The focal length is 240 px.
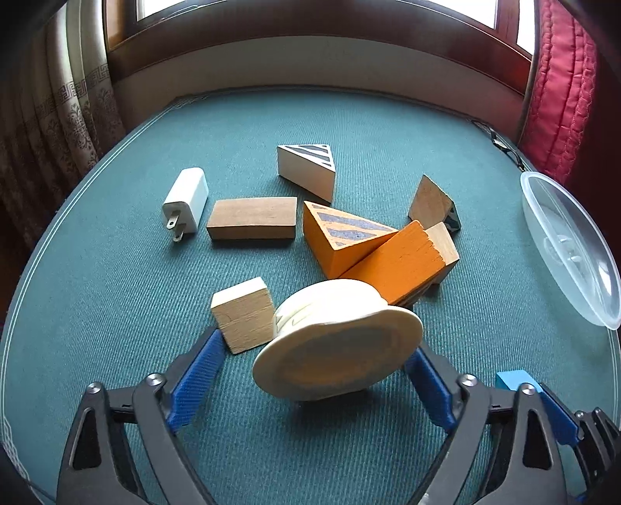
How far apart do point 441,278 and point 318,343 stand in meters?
0.10

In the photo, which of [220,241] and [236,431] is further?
[220,241]

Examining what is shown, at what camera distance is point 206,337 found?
10.0cm

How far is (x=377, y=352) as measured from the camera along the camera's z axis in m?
0.08

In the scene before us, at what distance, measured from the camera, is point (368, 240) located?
121 millimetres

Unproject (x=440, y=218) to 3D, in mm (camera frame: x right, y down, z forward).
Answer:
(87, -30, 143)

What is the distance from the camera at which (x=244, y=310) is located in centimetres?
11.3

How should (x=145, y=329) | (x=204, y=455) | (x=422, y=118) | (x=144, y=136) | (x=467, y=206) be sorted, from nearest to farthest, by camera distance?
(x=204, y=455)
(x=145, y=329)
(x=467, y=206)
(x=144, y=136)
(x=422, y=118)

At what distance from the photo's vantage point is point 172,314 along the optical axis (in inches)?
4.90

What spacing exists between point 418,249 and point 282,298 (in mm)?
78

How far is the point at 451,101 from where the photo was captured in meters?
0.39

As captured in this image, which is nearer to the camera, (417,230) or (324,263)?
(417,230)

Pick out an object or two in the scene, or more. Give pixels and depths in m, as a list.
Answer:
- brown wooden block (252, 218): 0.151 m
- pale wooden block (242, 313): 0.113 m
- white charger plug (186, 202): 0.139 m
- white striped wedge (306, 171): 0.175 m
- cream round lidded tub (338, 350): 0.076 m
- brown wedge (431, 202): 0.146 m

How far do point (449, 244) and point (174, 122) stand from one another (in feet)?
1.41

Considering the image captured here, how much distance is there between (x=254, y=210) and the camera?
0.15m

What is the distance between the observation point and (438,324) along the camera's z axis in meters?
0.12

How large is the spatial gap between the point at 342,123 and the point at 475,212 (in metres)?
0.20

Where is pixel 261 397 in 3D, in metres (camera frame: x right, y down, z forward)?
(-0.024, 0.065, 0.102)
